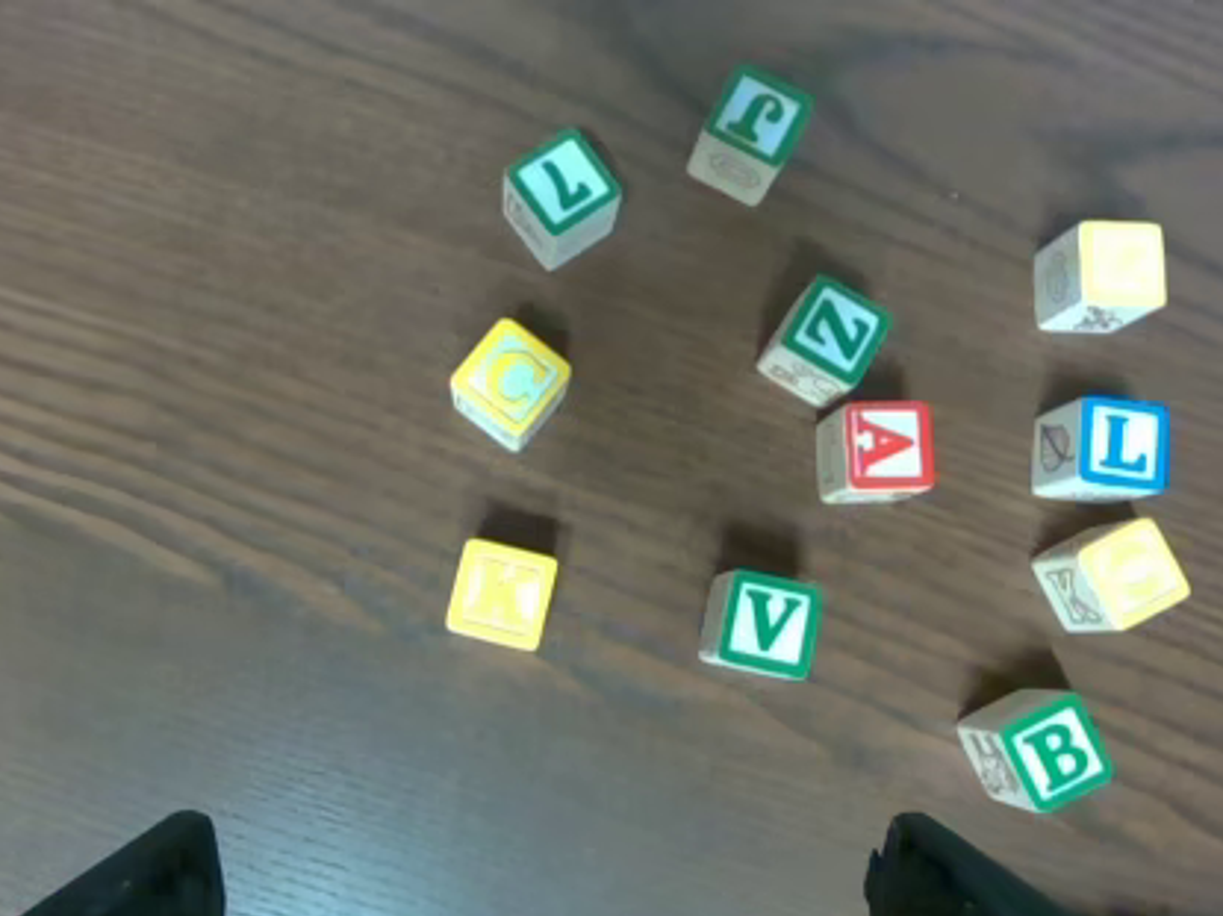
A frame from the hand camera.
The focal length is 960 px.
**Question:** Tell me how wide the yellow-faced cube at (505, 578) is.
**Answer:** It measures about 3.0 cm.

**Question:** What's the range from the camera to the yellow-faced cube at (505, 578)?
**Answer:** Roughly 30.6 cm.

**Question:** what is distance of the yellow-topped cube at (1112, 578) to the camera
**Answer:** That's 31.6 cm.

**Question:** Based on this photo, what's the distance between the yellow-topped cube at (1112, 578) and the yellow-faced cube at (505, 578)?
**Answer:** Approximately 20.1 cm.

